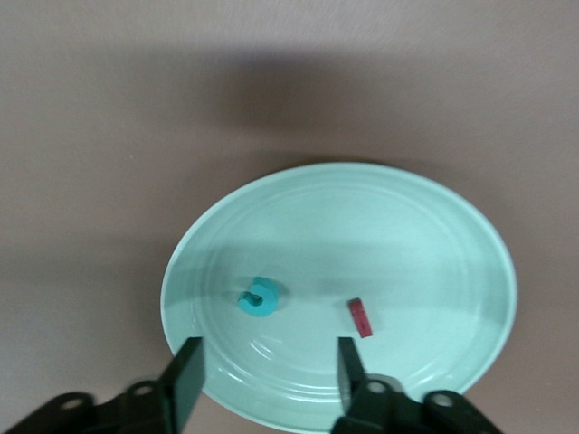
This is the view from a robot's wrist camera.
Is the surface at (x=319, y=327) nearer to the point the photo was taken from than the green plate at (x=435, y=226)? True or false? false
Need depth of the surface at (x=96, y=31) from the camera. approx. 16 cm
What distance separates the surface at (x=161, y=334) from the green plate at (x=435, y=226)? approx. 19 cm
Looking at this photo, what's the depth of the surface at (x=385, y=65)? approx. 16 cm
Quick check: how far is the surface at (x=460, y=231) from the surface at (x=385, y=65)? approx. 9 cm
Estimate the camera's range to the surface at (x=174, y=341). approx. 21 cm
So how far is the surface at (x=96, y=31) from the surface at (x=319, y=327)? approx. 20 cm
